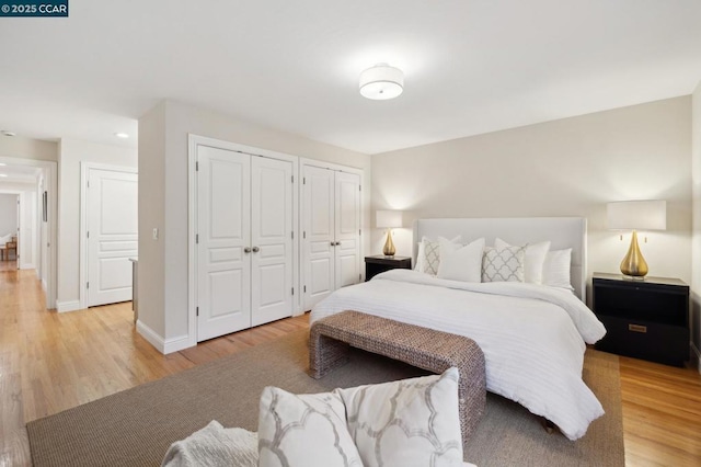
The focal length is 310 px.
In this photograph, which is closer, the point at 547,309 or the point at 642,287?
the point at 547,309

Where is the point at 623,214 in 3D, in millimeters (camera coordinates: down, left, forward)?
(-173, -2473, 2838)

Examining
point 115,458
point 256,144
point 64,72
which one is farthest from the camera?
point 256,144

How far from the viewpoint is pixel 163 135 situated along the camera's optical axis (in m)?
2.97

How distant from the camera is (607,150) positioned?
3.22m

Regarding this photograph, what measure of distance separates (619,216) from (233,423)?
11.7 feet

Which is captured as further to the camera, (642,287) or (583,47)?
(642,287)

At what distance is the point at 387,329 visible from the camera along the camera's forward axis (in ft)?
7.36

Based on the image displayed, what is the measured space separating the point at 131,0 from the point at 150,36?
1.09 feet

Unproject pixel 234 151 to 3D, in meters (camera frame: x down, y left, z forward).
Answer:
(-0.90, 1.28, 3.48)

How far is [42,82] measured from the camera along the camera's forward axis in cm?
259

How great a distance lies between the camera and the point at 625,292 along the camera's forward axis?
310 centimetres

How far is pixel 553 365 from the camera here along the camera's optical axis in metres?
1.77

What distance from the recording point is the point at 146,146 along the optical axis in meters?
3.31

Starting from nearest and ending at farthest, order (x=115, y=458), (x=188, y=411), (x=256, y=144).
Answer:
1. (x=115, y=458)
2. (x=188, y=411)
3. (x=256, y=144)

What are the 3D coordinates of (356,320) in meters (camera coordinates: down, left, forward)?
(0.68, -0.05, 2.44)

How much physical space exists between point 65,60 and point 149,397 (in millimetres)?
2466

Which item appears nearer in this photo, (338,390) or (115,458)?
(338,390)

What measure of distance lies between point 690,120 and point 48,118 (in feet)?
21.2

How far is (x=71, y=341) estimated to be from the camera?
128 inches

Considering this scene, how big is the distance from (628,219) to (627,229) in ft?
0.29

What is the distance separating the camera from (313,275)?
441cm

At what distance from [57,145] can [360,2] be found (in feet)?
16.7
